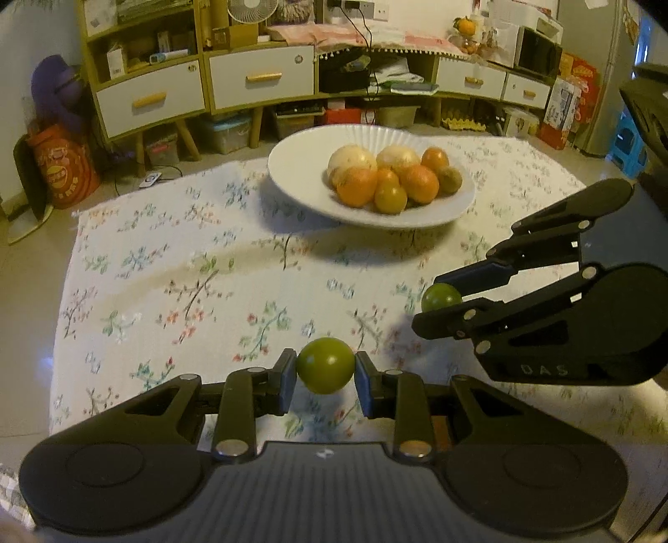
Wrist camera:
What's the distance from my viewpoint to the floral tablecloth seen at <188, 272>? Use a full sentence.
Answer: The camera sees the floral tablecloth seen at <188, 272> at a depth of 9.2 inches.
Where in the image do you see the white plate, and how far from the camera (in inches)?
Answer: <301, 167>, 12.2 inches
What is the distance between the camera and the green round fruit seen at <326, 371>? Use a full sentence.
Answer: Measured from the camera, the green round fruit seen at <326, 371> is 5.5 inches away.
